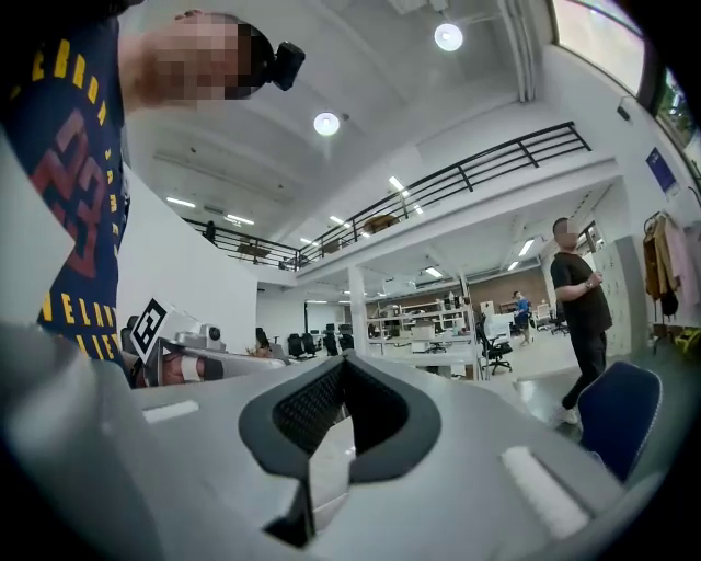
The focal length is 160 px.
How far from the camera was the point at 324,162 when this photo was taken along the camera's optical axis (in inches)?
194.65

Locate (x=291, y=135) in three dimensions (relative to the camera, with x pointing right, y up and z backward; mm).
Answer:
(-1679, 4256, -4019)

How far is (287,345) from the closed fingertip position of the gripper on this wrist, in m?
6.853

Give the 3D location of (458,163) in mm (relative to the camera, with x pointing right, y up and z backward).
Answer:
(2141, 2152, -2489)

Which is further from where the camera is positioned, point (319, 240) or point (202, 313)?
point (319, 240)

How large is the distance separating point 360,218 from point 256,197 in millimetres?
4669

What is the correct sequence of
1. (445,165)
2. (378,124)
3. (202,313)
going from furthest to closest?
(378,124) → (445,165) → (202,313)

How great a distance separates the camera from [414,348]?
5525mm

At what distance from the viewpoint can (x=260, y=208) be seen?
258.00 inches

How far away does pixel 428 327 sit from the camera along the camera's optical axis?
2456mm

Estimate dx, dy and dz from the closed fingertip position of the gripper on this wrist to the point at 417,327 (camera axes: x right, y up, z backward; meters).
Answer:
(1.179, -0.806, -2.463)

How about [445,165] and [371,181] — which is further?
[371,181]

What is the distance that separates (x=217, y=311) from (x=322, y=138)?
17.041ft

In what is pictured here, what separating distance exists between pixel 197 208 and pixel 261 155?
13.022 feet

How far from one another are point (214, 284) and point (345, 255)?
2.849 metres

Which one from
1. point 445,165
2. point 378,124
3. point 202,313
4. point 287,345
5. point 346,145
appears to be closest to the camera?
point 202,313

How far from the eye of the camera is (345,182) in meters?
4.773

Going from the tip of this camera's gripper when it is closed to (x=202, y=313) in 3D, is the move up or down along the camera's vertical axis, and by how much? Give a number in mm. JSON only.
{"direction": "down", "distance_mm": 553}

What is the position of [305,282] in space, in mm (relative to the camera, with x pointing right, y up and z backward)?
(-1395, -223, -5381)

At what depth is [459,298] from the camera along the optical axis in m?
2.373

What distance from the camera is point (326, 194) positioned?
5.355m

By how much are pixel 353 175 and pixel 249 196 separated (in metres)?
4.374

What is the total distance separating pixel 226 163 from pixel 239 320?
5.425 m

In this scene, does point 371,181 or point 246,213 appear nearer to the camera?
point 371,181

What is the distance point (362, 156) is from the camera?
416.0 cm

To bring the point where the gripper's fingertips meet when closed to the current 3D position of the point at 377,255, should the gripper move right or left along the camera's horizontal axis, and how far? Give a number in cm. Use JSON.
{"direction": "right", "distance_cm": 64.2}

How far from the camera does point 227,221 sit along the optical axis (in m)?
6.572
